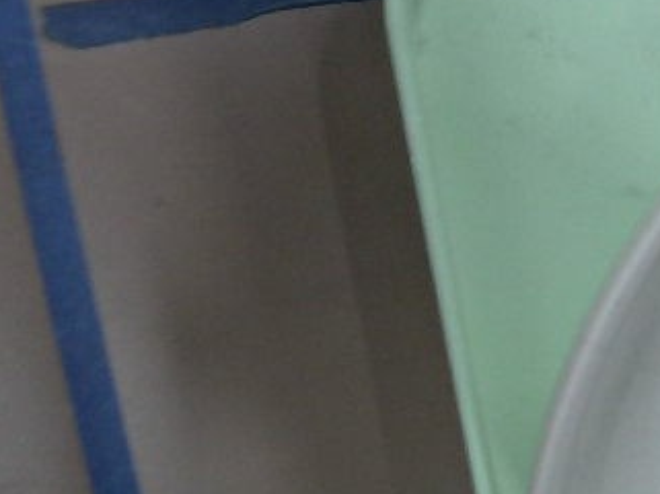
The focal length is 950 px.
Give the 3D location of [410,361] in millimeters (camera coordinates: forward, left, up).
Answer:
(226, -19, -27)

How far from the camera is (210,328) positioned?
218 millimetres

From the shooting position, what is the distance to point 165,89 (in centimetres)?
21.8

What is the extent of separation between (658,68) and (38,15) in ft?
0.481

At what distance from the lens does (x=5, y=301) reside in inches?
8.28

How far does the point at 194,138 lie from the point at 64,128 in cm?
2.7

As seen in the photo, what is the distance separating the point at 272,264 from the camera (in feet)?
0.723

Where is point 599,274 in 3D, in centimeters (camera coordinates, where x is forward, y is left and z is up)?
(23.1, -6.7, -0.7)

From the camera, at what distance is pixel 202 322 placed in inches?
8.56

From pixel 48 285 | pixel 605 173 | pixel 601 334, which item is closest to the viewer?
pixel 601 334

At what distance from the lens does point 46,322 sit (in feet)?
0.694

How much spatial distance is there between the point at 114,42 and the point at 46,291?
5.6 cm

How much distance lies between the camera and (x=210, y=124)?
219 millimetres

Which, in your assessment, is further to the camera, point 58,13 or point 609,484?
point 58,13

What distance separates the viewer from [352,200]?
22.4cm

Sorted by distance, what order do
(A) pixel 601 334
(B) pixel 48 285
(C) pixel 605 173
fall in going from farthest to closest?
(C) pixel 605 173 > (B) pixel 48 285 > (A) pixel 601 334

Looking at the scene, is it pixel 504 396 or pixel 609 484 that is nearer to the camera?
pixel 609 484

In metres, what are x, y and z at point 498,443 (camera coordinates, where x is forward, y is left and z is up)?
(0.225, -0.040, -0.047)

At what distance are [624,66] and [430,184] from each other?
0.061m

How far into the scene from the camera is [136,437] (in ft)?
0.704

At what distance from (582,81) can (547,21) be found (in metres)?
0.017

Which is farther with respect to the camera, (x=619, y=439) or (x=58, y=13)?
(x=58, y=13)

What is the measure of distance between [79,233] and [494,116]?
99 mm
